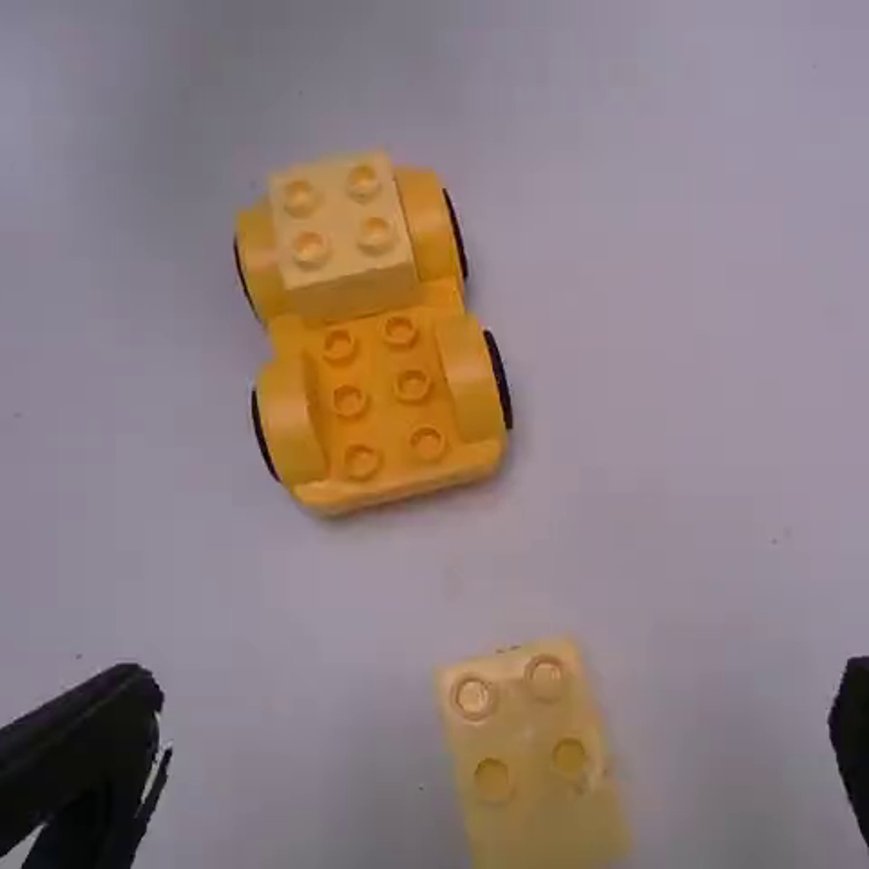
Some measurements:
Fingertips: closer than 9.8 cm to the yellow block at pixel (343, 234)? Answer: No.
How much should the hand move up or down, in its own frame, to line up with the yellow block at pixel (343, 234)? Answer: 4.3 cm up.
